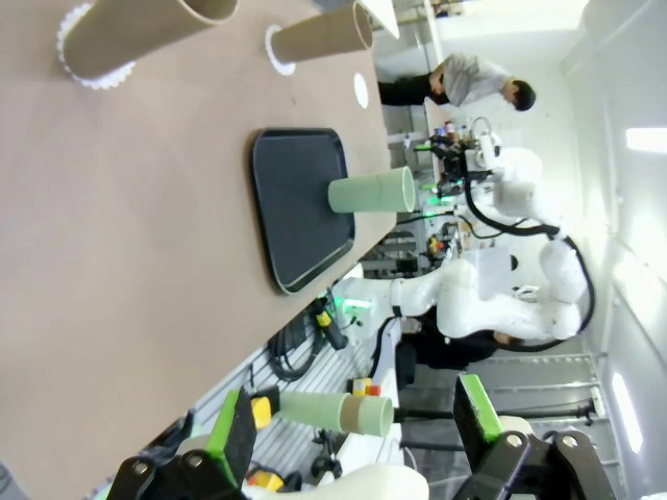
By my estimate, pixel column 100, row 476 is 27.3 cm from the camera.
By my estimate, pixel column 647, row 122 is 235.3 cm from the camera.
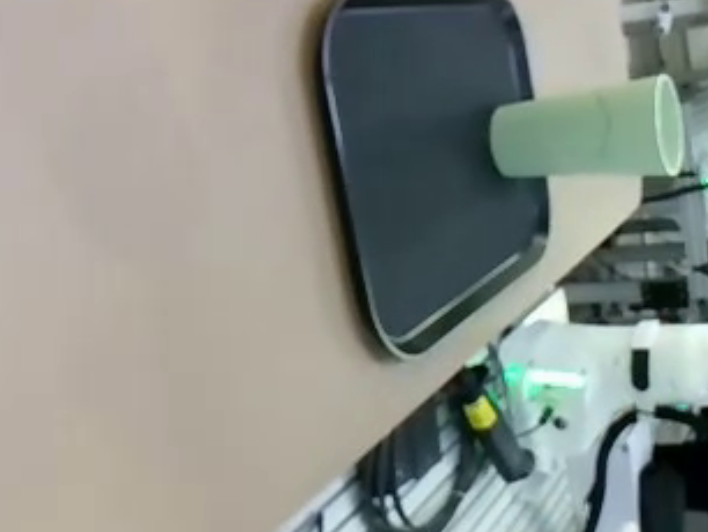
By my estimate, pixel column 260, row 415 is 48.3 cm from the camera.
By my estimate, pixel column 632, row 350 is 104.7 cm from the camera.
